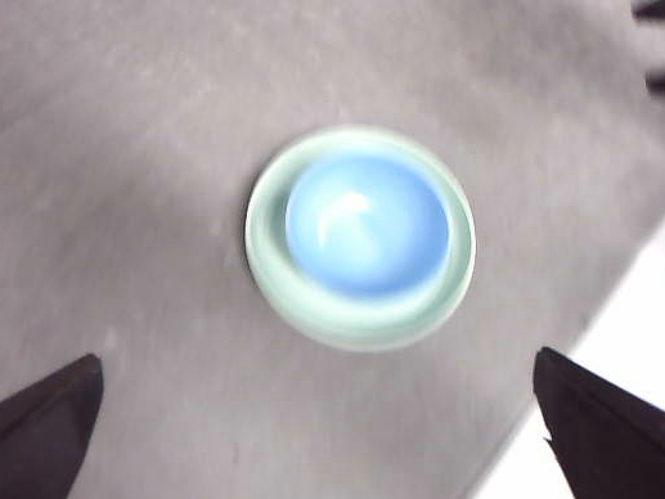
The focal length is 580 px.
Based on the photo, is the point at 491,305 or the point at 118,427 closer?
the point at 118,427

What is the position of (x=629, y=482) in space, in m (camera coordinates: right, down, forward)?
(0.045, 0.036, 0.092)

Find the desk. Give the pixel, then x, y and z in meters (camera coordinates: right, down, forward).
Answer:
[93, 175], at (-0.213, -0.066, 0.514)

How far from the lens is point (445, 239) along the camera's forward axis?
18.97 inches

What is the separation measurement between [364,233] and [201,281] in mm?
149

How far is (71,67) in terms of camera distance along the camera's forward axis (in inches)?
21.52

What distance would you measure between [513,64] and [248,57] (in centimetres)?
27.8

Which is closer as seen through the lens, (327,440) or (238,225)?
(327,440)

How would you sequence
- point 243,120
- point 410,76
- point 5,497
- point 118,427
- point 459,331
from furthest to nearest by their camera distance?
point 410,76 → point 243,120 → point 459,331 → point 118,427 → point 5,497

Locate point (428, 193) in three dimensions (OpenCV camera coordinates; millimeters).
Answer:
(83, -48, 500)

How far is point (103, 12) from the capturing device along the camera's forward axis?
0.570m

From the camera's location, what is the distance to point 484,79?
60.4cm

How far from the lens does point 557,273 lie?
54.3cm

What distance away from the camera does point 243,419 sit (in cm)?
46.2

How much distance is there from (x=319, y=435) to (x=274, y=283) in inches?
4.95

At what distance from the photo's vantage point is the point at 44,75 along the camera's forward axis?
0.540 metres

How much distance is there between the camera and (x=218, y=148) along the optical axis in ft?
1.770

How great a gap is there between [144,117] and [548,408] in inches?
19.72
